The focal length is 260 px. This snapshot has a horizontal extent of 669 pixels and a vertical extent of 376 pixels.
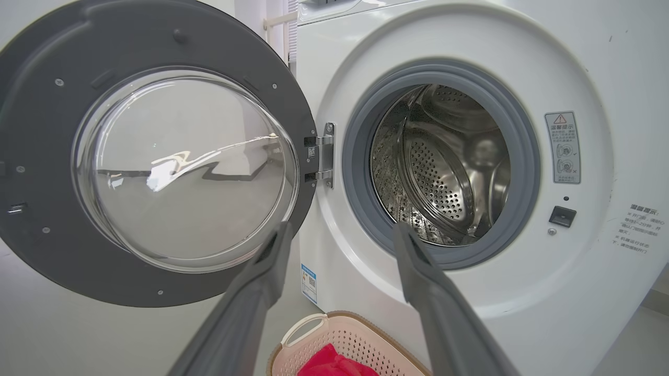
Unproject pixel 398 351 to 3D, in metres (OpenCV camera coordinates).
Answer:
(0.123, 0.306, 0.466)

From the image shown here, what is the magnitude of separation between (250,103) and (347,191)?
0.810ft

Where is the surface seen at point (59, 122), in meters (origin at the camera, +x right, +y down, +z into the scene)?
(-0.316, -0.074, 0.285)

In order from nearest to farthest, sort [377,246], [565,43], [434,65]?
[565,43] < [434,65] < [377,246]

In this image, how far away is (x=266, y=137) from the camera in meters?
0.43

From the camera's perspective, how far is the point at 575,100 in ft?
0.83

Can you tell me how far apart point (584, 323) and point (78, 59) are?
65.4 centimetres

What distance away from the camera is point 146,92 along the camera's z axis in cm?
31.8

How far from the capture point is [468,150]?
65.5cm

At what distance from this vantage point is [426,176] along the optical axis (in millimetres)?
747

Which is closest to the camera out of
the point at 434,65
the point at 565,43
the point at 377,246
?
the point at 565,43

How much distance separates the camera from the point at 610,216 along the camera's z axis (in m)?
0.24

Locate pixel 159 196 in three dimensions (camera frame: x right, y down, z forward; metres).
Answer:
(-0.243, 0.014, 0.360)

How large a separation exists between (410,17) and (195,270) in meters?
0.51

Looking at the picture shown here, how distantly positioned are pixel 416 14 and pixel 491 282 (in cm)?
38.5

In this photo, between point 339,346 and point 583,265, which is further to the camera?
point 339,346

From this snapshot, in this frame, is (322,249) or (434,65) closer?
(434,65)

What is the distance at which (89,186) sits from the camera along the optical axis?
0.31m

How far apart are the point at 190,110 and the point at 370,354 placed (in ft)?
1.79

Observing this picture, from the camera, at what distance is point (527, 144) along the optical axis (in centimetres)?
29.2

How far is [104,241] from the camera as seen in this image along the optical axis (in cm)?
34.2

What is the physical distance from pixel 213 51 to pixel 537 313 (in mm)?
551

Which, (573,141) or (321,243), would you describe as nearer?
(573,141)
